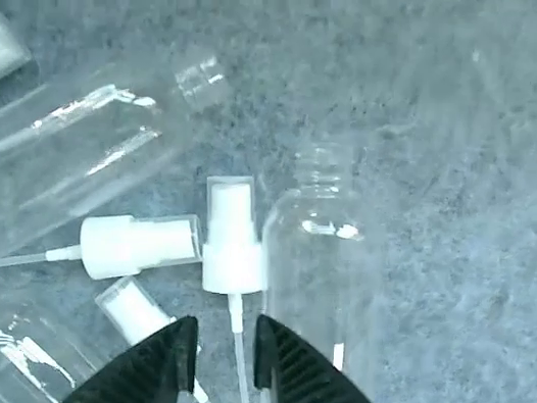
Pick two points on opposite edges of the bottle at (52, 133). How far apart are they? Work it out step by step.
Physical size ≈ 4.8 cm
Endpoints: (31, 93), (93, 208)
Size in the image = √((93 - 31)² + (208 - 93)²) = 131 px
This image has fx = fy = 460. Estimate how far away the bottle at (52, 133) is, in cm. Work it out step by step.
Depth = focal length · physical size / size in the image = 460 · 4.8 / 131 = 16.9 cm
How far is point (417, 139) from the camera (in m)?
0.18
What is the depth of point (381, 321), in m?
0.19
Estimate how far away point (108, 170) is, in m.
0.18
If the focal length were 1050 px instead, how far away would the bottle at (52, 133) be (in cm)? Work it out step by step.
Depth = focal length · physical size / size in the image = 1050 · 4.8 / 131 = 38.5 cm
